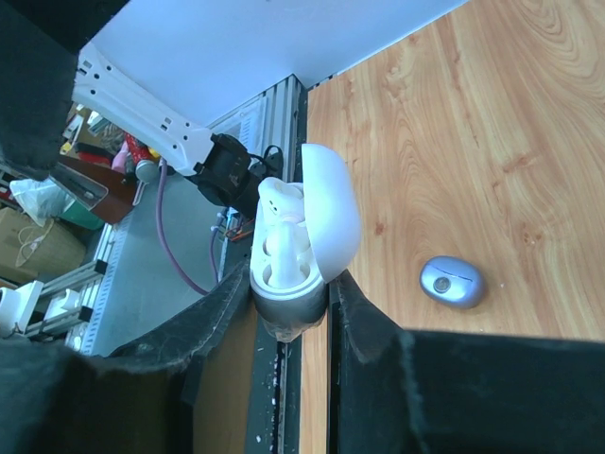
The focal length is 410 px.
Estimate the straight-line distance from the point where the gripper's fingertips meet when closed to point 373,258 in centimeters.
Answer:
35.5

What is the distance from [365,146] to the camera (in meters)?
0.594

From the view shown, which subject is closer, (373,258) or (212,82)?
(373,258)

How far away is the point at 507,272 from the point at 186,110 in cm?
75.0

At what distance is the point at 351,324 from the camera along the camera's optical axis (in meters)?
0.086

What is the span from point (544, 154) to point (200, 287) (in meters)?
0.521

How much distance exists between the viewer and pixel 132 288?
2.634 feet

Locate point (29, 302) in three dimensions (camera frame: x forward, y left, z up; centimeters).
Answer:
(99.7, 67.4, -18.6)

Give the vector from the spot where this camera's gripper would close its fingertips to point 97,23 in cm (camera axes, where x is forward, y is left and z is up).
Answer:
(0.6, 7.4, 9.6)

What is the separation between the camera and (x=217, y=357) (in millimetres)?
83

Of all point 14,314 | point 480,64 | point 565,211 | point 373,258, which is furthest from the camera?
point 14,314

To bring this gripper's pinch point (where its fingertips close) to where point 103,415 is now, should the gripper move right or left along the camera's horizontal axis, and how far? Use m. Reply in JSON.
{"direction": "left", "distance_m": 0.017}

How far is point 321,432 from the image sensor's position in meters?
0.428

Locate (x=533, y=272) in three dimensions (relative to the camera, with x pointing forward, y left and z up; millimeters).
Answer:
(376, -216, -43)

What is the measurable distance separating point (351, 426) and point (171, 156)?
0.515 m

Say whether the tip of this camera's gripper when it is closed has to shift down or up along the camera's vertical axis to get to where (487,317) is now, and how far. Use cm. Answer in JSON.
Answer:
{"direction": "down", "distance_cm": 6.8}

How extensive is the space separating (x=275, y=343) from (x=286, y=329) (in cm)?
41.8

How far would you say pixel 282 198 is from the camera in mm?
133

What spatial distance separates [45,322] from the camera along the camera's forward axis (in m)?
0.902

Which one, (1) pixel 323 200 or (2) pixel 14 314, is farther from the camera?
(2) pixel 14 314

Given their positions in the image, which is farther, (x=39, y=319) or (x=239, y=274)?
(x=39, y=319)

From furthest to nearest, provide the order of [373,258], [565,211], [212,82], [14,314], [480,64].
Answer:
[14,314], [212,82], [480,64], [373,258], [565,211]

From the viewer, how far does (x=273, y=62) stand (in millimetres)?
798

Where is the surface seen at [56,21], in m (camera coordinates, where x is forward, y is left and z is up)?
(0.149, 0.092, 0.077)

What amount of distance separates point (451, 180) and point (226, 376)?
0.442 meters

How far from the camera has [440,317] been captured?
0.410 meters

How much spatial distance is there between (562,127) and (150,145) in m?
0.481
